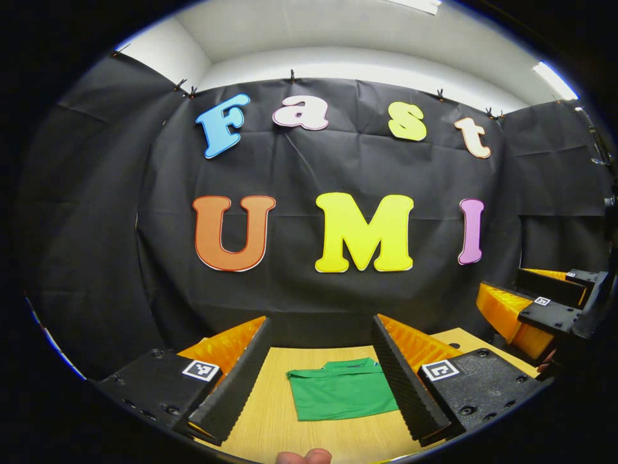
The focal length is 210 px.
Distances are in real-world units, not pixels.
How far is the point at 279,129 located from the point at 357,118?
0.29 m

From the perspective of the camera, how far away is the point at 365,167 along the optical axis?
0.64 meters

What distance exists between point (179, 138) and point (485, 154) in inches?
53.50

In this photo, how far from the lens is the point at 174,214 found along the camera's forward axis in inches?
25.18

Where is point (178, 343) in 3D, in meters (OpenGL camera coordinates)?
(-0.572, -0.524, -0.619)

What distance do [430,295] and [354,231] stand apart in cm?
40.8

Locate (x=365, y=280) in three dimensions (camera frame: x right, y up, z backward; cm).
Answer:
(18.2, -17.8, -63.7)

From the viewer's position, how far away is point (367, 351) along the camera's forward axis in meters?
0.60

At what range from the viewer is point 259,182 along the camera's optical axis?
64.4 centimetres

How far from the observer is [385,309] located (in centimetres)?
63.3

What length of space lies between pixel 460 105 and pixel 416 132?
47.1 cm

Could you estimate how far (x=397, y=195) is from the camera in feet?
2.11

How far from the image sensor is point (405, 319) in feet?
2.07

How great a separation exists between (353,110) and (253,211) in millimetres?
561

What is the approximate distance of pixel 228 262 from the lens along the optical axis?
637mm

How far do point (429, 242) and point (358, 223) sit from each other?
277 mm

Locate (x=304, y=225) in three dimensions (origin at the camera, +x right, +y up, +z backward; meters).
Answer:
(-0.015, 0.022, -0.641)

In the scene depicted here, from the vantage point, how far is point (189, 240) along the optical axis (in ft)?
2.10
